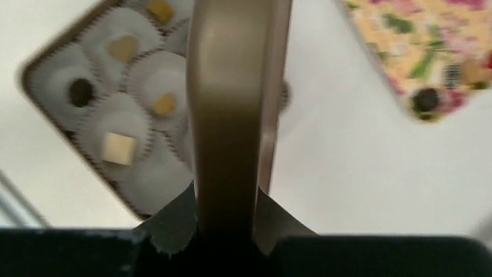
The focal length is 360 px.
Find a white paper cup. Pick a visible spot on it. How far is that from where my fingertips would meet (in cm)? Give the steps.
Where the fingertips would meet: at (225, 171), depth ≈ 14.9 cm
White paper cup: at (67, 65), depth ≈ 34.4 cm
Ahead = object depth - fingertip depth = 34.4 - 14.9 = 19.5 cm
Right of the fingertips ≈ -15.6 cm
Down from the fingertips ≈ -7.9 cm
Total distance = √(ahead² + right² + down²) = √(19.5² + (-15.6)² + (-7.9)²) = 26.2 cm
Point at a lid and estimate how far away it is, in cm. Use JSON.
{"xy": [237, 42], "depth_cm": 5.5}
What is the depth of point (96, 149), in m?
0.342
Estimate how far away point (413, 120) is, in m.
0.395
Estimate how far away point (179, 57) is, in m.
0.346
